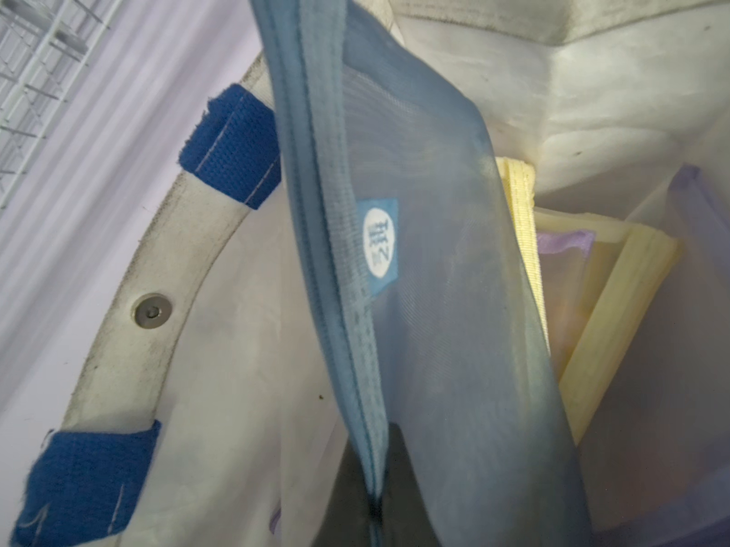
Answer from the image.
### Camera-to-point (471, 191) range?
12.1 centimeters

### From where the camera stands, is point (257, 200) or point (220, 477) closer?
point (257, 200)

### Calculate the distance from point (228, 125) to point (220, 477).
15.9 centimeters

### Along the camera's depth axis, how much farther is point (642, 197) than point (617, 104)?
3.5 centimeters

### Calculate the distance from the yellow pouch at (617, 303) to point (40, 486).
22.2 centimeters

